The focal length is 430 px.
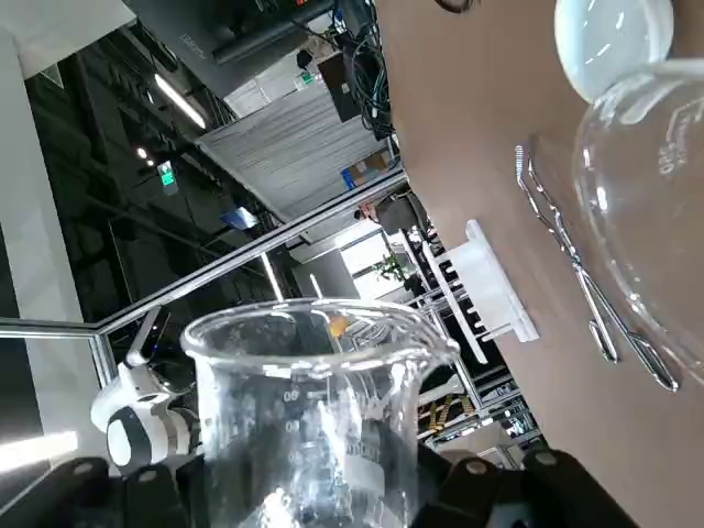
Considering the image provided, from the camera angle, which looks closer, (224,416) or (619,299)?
(224,416)

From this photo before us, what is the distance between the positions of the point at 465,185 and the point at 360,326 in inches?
22.45

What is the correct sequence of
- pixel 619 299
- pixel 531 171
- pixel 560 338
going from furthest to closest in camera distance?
pixel 560 338
pixel 531 171
pixel 619 299

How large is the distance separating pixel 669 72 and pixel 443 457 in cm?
19.7

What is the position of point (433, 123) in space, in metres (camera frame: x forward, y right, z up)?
(0.679, 0.128, 0.227)

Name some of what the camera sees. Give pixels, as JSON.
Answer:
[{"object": "small clear glass beaker", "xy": [312, 422]}]

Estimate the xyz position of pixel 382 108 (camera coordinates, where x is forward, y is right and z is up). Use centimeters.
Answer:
(100.6, 6.8, 37.3)

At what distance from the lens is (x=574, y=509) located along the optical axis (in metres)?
0.082

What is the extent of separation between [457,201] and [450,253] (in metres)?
0.105

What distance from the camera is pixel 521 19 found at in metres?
0.298

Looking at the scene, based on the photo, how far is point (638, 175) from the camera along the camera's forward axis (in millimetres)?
248

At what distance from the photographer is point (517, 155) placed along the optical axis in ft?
1.319

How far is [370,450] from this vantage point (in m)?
0.102

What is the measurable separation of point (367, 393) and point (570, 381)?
622mm

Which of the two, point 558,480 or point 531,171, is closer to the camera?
point 558,480

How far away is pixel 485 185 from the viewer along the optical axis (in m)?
0.566

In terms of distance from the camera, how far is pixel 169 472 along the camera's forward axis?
0.102 meters

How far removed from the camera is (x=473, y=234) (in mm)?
733
